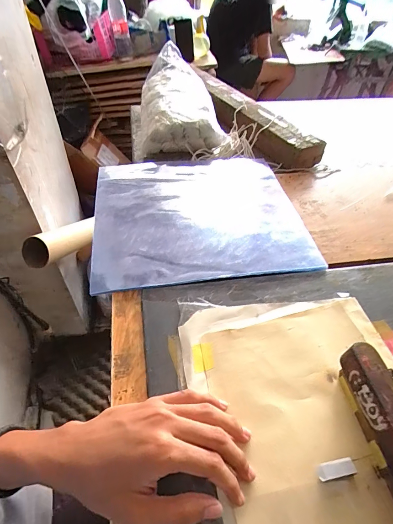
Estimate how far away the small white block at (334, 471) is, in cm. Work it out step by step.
Endpoints: (317, 474), (354, 465)
Actual size ≈ 3.3 cm
Size in the image = √((354 - 317)² + (474 - 465)²) = 38 px
Focal length ≈ 310 px
Distance from the camera = focal length × actual size / size in the image = 310 × 3.3 / 38 = 26.9 cm
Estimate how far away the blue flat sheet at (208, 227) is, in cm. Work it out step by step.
Endpoints: (88, 286), (325, 260)
Actual size ≈ 37.0 cm
Size in the image = √((325 - 88)² + (286 - 260)²) = 238 px
Distance from the camera = focal length × actual size / size in the image = 310 × 37.0 / 238 = 48.2 cm
